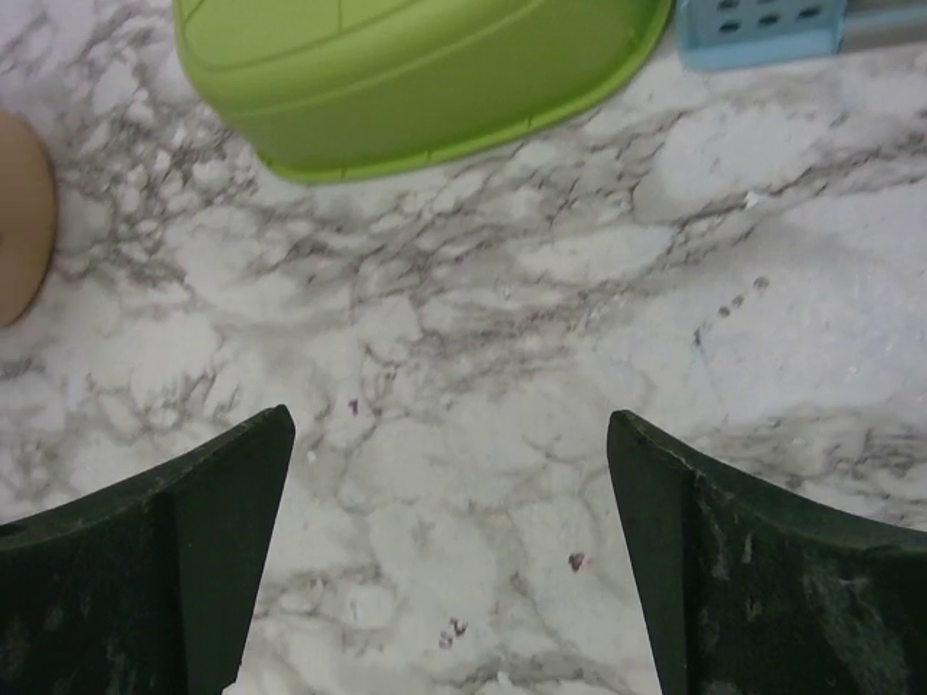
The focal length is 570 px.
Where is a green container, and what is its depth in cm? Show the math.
Pixel: (339, 87)
Edges: (199, 90), (613, 90)
Span in pixels = 613 - 199 = 414 px
True span: about 21.3 cm
Distance = focal length * true span / span in pixels = 570 * 21.3 / 414 = 29.3 cm
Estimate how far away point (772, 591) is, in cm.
6.7
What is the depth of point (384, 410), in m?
0.33
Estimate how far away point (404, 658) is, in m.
0.32
